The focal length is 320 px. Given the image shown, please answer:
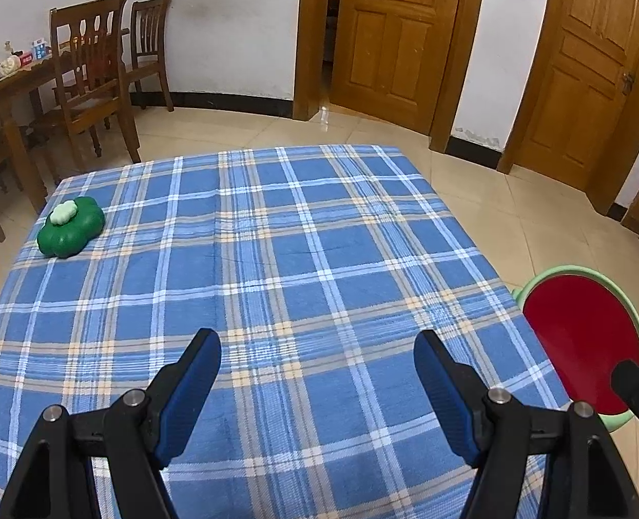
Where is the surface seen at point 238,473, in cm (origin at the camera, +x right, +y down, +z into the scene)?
(-5.2, 13.8, 16.4)

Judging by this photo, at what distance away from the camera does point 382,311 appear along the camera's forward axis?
261 mm

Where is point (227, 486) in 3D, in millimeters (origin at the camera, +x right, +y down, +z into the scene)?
(-59, 145, 156)

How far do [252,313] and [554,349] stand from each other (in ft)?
1.686

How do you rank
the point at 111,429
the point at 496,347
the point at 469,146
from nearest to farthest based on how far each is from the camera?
the point at 111,429, the point at 496,347, the point at 469,146

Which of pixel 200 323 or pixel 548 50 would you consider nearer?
pixel 200 323

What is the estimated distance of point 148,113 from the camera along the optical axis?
6.491 feet

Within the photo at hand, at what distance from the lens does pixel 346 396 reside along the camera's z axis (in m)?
0.208

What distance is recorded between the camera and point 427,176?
1514 mm

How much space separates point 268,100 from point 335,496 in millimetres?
2088

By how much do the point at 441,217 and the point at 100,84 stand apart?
5.030ft

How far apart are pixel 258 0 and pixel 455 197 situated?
5.193ft

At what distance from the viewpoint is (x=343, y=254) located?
0.305 metres

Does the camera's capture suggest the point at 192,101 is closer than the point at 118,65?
No

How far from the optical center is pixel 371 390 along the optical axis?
0.211 m

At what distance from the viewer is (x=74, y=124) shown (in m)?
0.941

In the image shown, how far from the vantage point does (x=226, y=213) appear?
33.7 cm
